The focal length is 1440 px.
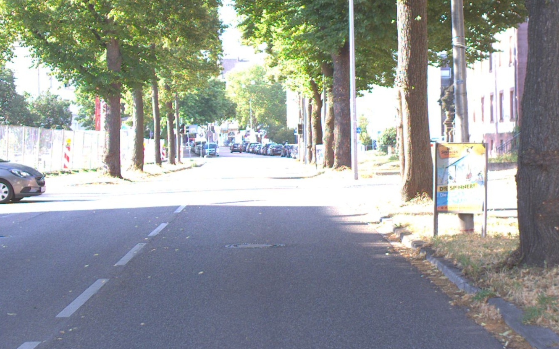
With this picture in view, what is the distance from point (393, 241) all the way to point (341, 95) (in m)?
40.1

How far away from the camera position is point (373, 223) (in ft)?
74.0

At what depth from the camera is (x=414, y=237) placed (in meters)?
19.4

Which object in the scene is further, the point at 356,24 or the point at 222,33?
the point at 222,33

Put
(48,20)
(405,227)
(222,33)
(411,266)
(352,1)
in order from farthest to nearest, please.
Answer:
(222,33) > (48,20) > (352,1) > (405,227) > (411,266)

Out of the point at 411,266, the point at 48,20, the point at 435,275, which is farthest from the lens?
the point at 48,20

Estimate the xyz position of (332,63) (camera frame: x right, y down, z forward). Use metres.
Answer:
(2.17, -4.54, 58.89)

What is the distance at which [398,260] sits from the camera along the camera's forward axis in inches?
658

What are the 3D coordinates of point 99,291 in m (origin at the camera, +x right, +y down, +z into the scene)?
(-1.72, 1.12, 13.82)

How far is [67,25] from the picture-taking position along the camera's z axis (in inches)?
2098

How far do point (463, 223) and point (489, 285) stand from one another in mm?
7847

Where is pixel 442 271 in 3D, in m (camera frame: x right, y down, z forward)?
(1.71, 1.01, 15.14)

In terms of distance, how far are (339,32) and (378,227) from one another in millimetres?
26916

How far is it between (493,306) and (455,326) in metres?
0.77

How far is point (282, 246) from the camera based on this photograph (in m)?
18.5

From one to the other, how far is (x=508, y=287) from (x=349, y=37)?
120ft

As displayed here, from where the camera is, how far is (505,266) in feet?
45.8

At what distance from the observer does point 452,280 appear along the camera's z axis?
14303mm

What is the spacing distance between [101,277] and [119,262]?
5.65 feet

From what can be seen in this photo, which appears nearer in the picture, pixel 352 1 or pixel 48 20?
pixel 352 1

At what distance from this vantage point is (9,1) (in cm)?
5059

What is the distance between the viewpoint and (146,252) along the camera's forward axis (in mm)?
17980

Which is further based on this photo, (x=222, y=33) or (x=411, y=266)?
(x=222, y=33)
